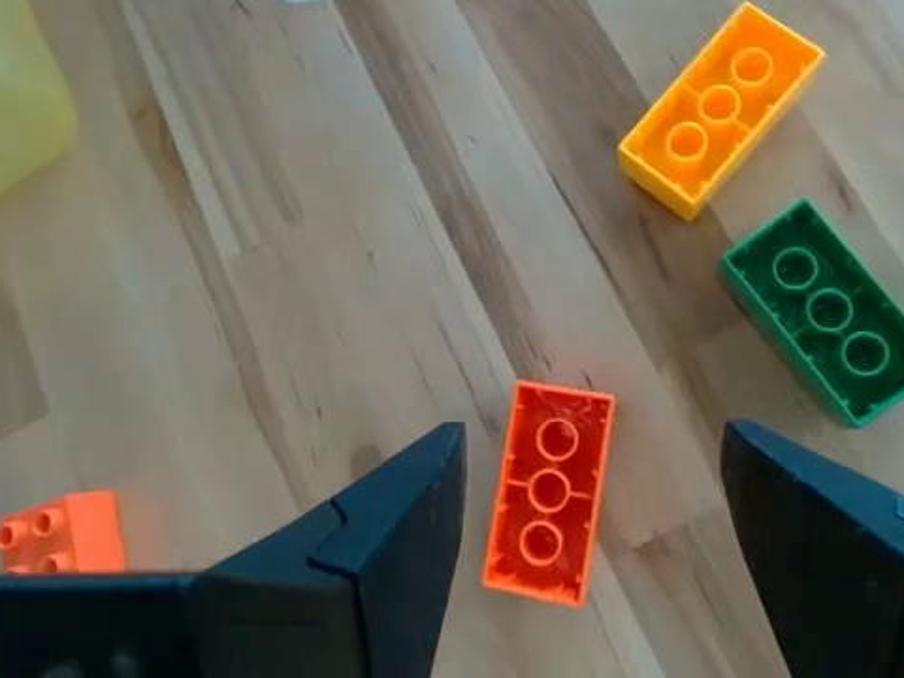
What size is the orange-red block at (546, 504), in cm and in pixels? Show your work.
Real span ~ 6.5 cm
Endpoints: (533, 597), (565, 386)
Span in pixels = sqrt((565 - 533)**2 + (597 - 386)**2) = 213 px
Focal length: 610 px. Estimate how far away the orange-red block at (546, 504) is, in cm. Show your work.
Distance = focal length * real span / span in pixels = 610 * 6.5 / 213 = 18.6 cm
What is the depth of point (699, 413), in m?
0.204
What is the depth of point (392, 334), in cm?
22.7
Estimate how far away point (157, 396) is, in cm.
24.1
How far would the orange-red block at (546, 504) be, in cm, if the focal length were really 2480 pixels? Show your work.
Distance = focal length * real span / span in pixels = 2480 * 6.5 / 213 = 75.7 cm
